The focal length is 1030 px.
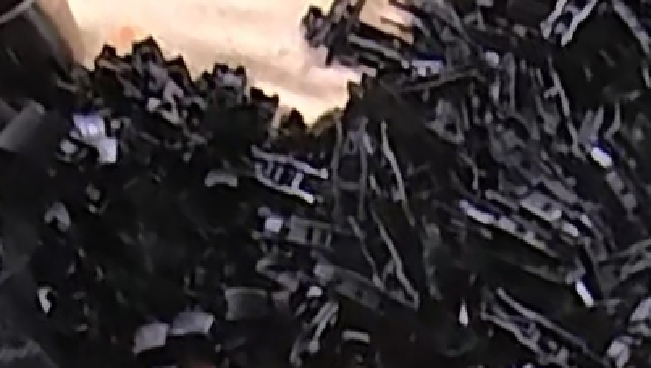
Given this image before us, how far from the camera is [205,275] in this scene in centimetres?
60.7

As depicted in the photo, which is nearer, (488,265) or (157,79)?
(488,265)

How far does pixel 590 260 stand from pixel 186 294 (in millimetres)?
231

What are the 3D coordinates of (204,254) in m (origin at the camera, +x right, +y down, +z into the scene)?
(-0.072, 0.042, 0.612)

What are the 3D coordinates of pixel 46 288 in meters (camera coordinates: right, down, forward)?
(-0.155, 0.058, 0.576)

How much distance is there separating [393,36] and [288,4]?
8.7cm

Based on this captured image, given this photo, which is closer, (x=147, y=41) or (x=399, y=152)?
(x=399, y=152)

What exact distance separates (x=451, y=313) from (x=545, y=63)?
0.177 meters

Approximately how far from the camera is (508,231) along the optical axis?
56.0cm

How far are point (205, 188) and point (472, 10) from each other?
0.217 meters

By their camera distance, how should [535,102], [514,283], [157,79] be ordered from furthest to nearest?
[157,79]
[535,102]
[514,283]

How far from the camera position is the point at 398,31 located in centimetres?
69.2

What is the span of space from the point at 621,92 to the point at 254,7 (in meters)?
0.268

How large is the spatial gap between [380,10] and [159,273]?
239 millimetres

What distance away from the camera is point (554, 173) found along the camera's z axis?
576 millimetres

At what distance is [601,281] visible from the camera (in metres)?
0.547

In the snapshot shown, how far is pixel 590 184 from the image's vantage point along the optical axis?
580 millimetres

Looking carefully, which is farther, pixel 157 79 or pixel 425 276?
pixel 157 79

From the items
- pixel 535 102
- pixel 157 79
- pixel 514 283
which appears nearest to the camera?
pixel 514 283

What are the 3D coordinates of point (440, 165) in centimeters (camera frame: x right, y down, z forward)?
(6.8, -1.1, 60.4)

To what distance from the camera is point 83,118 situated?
0.643m

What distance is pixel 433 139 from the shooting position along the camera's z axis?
609 millimetres

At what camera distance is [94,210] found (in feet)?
1.984
